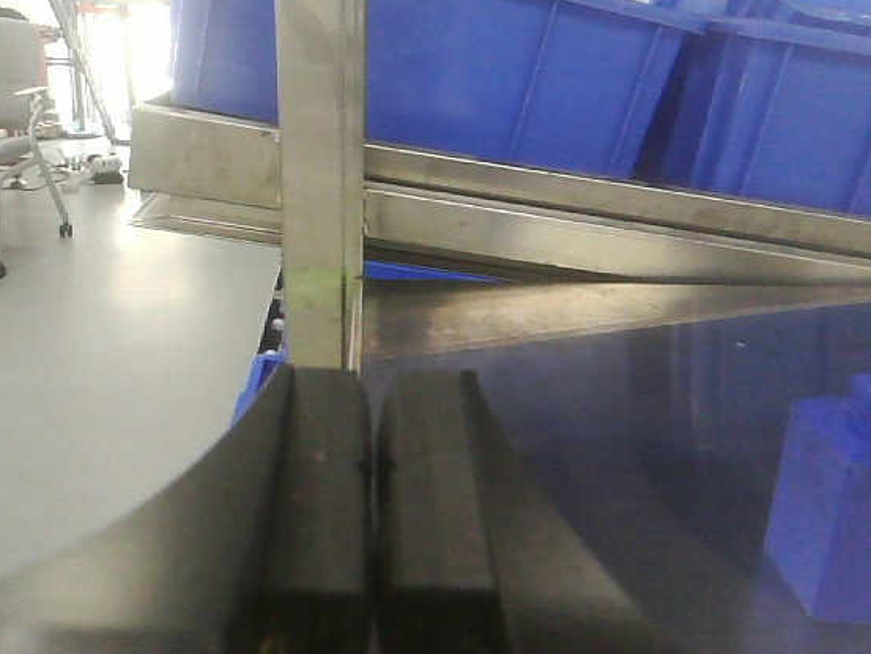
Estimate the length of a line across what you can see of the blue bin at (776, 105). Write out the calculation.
Physical span ~ 14.5 cm
Opposite edges: (762, 197), (789, 24)
Span in the image = sqrt((789 - 762)**2 + (197 - 24)**2) = 175 px
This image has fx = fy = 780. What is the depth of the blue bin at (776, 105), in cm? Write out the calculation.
Distance from the camera = focal length * physical span / span in the image = 780 * 14.5 / 175 = 64.6 cm
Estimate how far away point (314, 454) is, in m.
0.093
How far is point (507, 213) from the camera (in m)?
0.613
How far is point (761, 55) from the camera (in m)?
0.642
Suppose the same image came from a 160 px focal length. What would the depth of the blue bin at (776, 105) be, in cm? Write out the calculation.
Distance from the camera = focal length * physical span / span in the image = 160 * 14.5 / 175 = 13.3 cm
